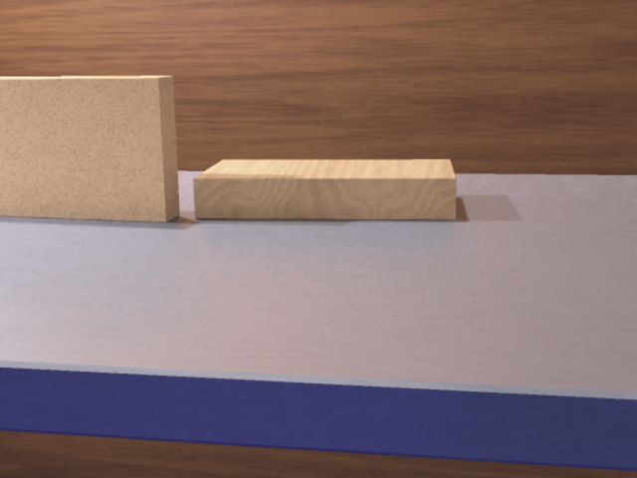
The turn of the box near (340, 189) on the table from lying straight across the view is 6 degrees.
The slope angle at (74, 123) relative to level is 90 degrees.
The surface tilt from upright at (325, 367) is 90 degrees.
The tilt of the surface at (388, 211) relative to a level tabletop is 90 degrees.
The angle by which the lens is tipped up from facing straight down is 78 degrees.
